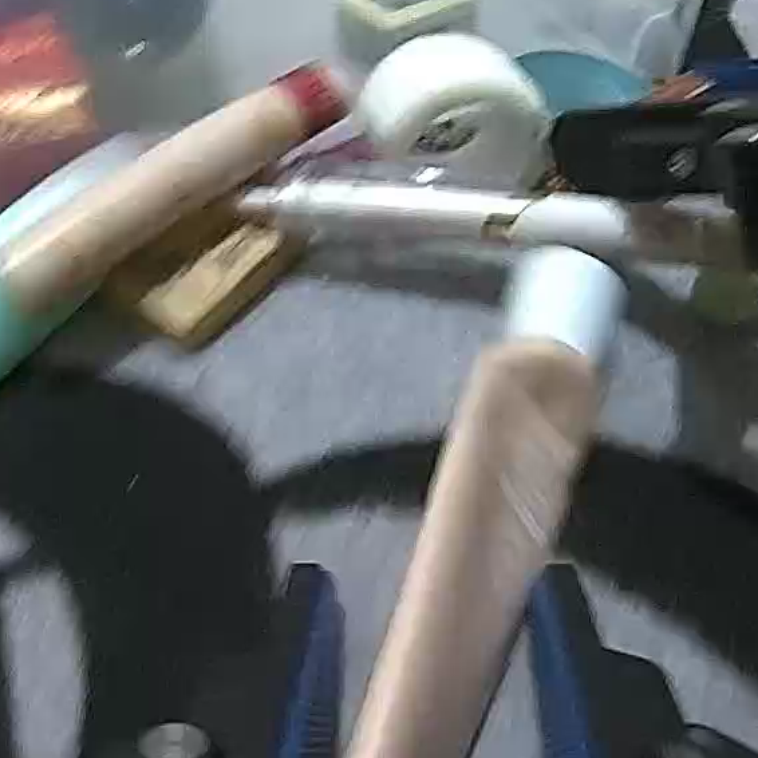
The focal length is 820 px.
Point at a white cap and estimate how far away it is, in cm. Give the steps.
Position in the image: (568, 296)
Opposite edges: (509, 280), (619, 321)
Apparent size = sqrt((619 - 509)^2 + (321 - 280)^2) = 117 px
Real size ≈ 2.0 cm
Depth = focal length * real size / apparent size = 820 * 2.0 / 117 = 14.0 cm
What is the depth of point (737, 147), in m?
0.099
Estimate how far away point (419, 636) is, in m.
0.110
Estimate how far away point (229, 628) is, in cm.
12.1
